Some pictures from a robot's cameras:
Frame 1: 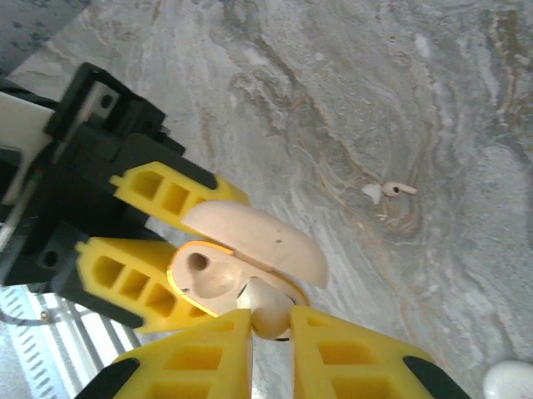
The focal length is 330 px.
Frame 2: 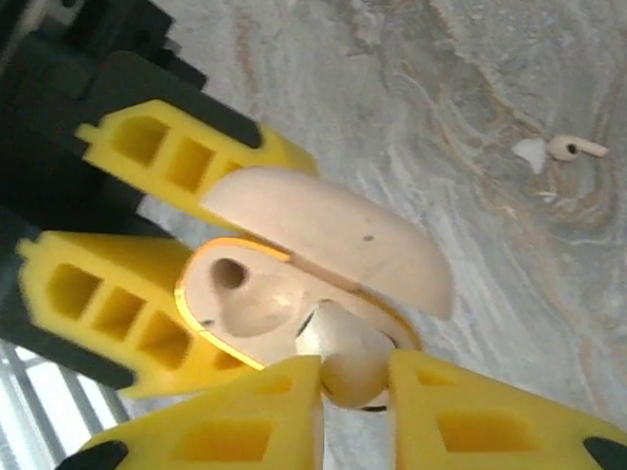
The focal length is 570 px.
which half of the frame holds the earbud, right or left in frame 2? Right.
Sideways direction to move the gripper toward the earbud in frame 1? Right.
